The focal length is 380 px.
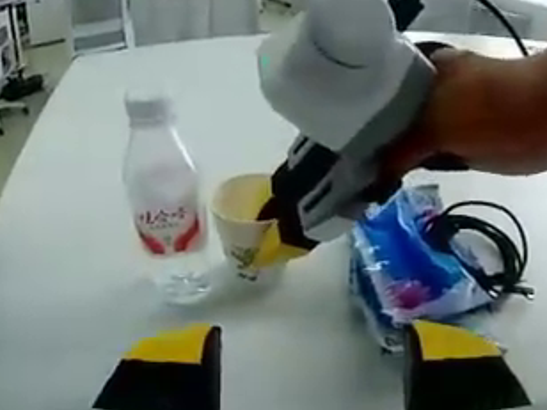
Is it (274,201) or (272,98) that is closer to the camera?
(272,98)

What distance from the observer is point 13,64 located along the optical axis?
2.34 metres

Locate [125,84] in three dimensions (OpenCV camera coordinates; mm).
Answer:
(-329, -253, 742)

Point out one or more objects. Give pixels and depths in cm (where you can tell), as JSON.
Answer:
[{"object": "black cable", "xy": [498, 238]}, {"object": "white table", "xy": [54, 274], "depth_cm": 32.3}, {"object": "blue packet", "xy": [405, 260], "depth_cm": 29.9}, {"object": "cup", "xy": [242, 220]}]

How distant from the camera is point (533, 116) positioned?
137 mm

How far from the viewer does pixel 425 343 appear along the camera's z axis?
0.285ft

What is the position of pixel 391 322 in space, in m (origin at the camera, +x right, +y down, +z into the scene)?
(0.086, 0.090, 0.263)

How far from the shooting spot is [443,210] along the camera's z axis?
38.4cm

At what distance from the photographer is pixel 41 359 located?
9.78 inches

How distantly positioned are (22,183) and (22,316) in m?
0.24

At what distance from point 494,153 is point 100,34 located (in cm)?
270.0

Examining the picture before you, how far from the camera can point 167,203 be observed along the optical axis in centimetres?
24.0

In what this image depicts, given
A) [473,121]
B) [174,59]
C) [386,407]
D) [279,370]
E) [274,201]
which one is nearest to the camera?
[473,121]

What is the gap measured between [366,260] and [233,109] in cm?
40.4

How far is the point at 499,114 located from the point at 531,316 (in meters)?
0.23

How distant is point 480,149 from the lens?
0.16 meters

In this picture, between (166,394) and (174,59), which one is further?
(174,59)

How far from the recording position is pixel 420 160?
19.2cm
